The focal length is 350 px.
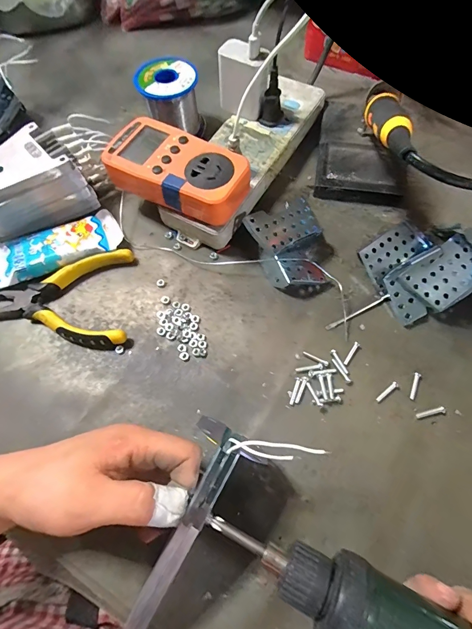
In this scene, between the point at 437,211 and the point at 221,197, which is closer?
the point at 221,197

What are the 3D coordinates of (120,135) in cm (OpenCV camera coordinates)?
(-10.7, -16.5, 32.2)

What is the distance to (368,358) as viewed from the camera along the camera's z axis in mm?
295

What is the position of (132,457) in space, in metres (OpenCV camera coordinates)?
(-0.060, 0.084, 0.204)

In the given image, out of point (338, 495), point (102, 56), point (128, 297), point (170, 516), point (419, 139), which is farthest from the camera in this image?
point (102, 56)

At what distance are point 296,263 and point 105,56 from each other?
43.1 cm

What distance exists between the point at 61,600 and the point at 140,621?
4.74 inches

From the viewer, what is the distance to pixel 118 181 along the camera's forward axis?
0.32m

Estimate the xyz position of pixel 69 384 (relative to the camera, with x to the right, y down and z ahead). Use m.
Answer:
(-0.140, 0.059, 0.295)

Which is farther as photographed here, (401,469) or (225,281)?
(225,281)

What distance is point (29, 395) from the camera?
291mm

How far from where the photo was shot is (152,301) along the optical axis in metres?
0.32

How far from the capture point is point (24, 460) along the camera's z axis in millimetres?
199

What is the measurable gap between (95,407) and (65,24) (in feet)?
1.80

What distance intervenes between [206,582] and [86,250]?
0.946 ft

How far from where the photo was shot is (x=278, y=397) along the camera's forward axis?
0.28 metres

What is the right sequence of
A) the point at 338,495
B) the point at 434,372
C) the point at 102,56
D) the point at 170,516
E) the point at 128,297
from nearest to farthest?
the point at 170,516
the point at 338,495
the point at 434,372
the point at 128,297
the point at 102,56

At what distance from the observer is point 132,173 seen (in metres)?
0.30

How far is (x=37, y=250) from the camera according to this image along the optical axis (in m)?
0.33

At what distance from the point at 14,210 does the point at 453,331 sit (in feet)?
1.33

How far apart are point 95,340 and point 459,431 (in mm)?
299

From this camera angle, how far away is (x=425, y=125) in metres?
0.41

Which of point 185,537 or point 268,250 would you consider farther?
point 268,250
